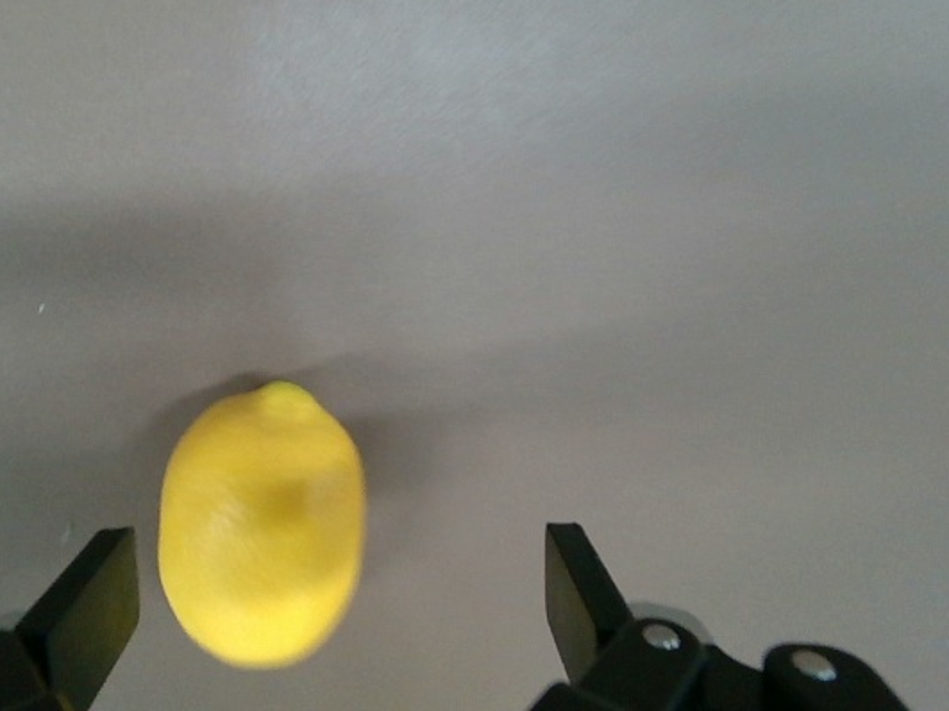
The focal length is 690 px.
[INFO] gripper opening for the lemon at pixel (261, 524) (inches): 2.5
[INFO] distance camera to the lemon at pixel (261, 524) (inches): 7.8
